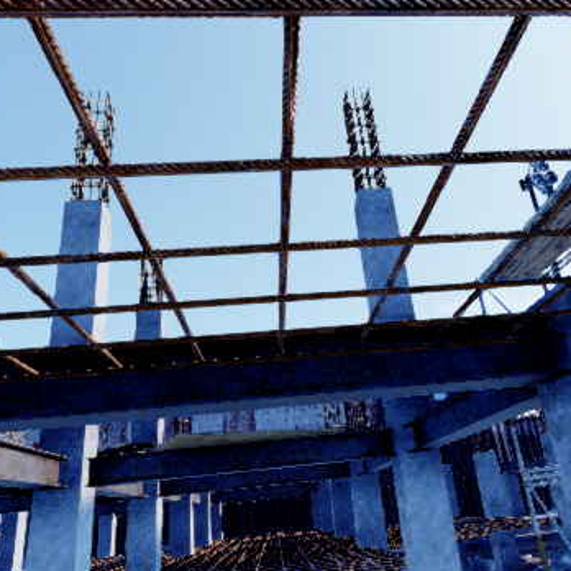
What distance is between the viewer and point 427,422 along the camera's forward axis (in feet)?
22.8

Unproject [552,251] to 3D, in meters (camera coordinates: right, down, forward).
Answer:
(5.30, -0.67, 9.99)

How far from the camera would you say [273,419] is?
3432cm

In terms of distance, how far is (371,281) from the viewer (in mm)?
8650

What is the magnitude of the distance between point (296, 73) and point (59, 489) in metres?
7.62

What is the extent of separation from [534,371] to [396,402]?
4933 millimetres

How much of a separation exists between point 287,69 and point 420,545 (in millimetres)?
7413

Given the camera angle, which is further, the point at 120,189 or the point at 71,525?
the point at 71,525

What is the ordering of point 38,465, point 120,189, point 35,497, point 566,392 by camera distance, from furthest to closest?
point 35,497 > point 38,465 > point 566,392 > point 120,189

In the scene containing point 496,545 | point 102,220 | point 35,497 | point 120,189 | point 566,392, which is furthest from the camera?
point 496,545

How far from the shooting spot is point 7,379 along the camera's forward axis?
296 cm

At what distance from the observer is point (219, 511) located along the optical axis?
84.1ft

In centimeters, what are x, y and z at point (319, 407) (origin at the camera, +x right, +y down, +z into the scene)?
(222, 750, 3240)

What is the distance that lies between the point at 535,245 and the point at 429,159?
9.47 metres

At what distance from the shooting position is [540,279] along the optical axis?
7.27ft

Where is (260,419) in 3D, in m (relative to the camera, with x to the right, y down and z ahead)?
(-1.47, 8.61, 34.32)

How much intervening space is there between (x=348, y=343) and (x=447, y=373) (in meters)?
0.63

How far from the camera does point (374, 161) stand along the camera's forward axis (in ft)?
4.37

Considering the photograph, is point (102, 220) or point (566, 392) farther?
point (102, 220)

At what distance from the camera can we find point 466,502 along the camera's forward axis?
30.1 m

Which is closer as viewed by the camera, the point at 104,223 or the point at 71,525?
the point at 71,525

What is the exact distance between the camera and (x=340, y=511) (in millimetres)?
16438

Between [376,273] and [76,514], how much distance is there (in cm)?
554
